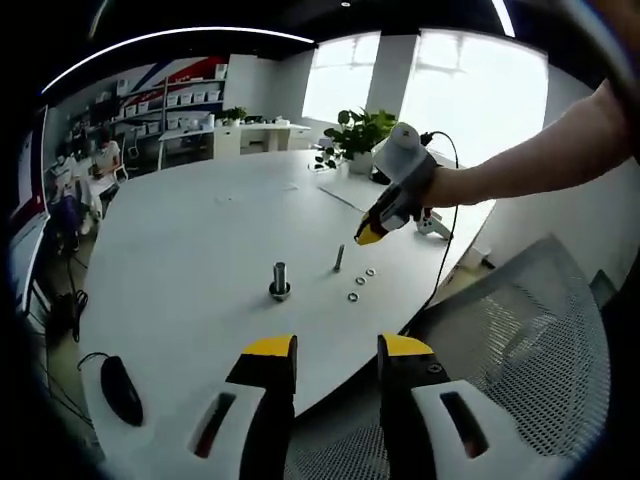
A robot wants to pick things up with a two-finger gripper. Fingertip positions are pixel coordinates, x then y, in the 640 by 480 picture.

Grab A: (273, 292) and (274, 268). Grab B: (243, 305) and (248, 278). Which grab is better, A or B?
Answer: A

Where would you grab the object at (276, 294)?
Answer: [[266, 276], [293, 283]]

